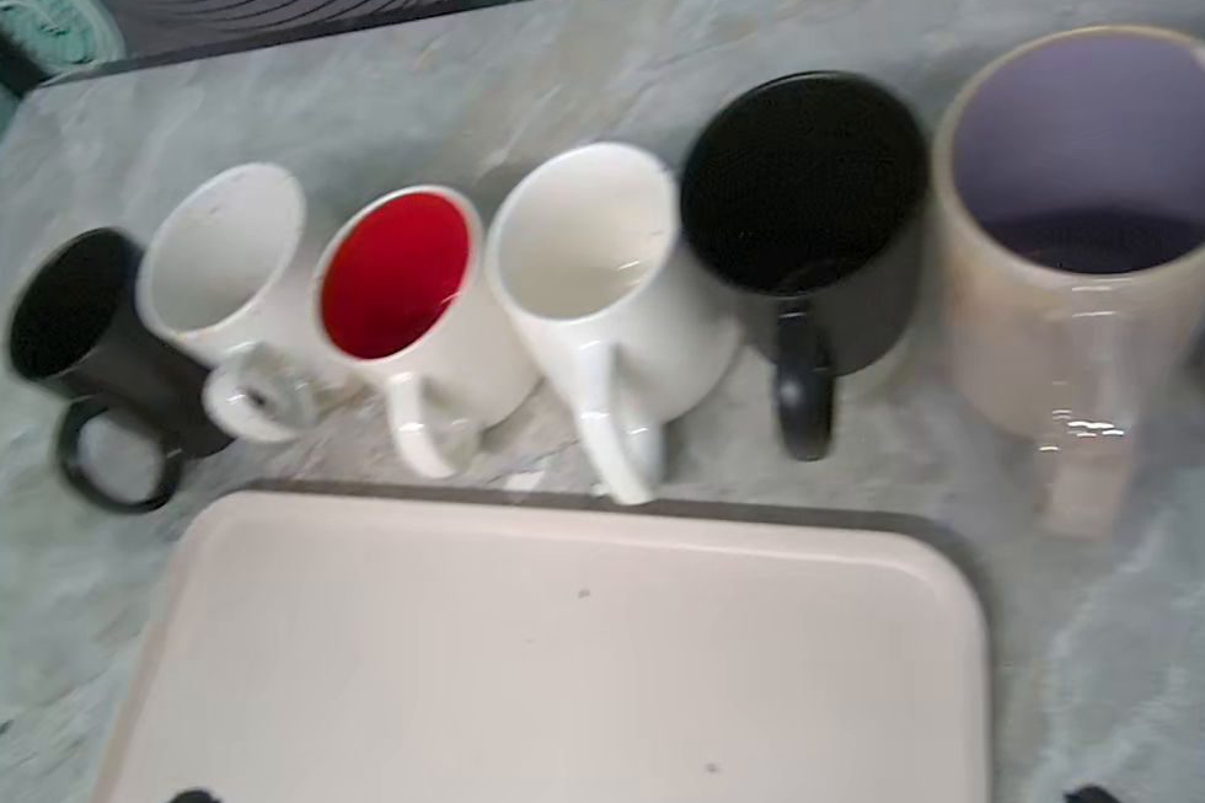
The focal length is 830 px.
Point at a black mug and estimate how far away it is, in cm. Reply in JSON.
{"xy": [809, 162], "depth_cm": 32.9}
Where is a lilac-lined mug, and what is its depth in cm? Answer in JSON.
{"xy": [1104, 142], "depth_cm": 28.5}
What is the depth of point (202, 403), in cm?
43.0
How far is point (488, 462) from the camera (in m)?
0.400
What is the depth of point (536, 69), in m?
0.510
